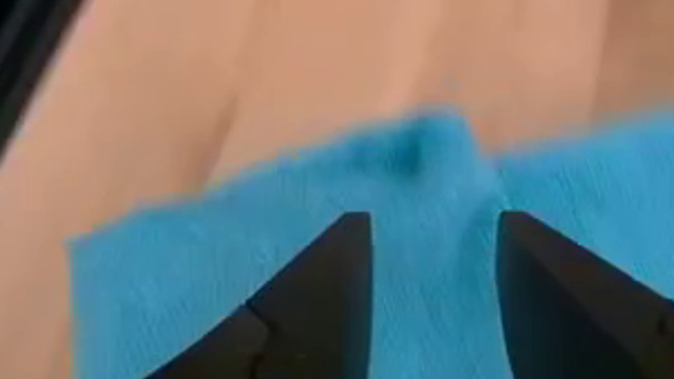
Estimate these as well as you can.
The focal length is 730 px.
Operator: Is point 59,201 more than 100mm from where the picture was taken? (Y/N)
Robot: Y
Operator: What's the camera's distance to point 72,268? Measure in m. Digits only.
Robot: 0.187
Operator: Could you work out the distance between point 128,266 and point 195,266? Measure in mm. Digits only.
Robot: 17
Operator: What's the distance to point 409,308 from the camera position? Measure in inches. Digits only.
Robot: 6.8
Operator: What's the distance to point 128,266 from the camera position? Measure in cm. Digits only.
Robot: 18.4
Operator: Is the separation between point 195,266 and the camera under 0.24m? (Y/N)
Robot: Y
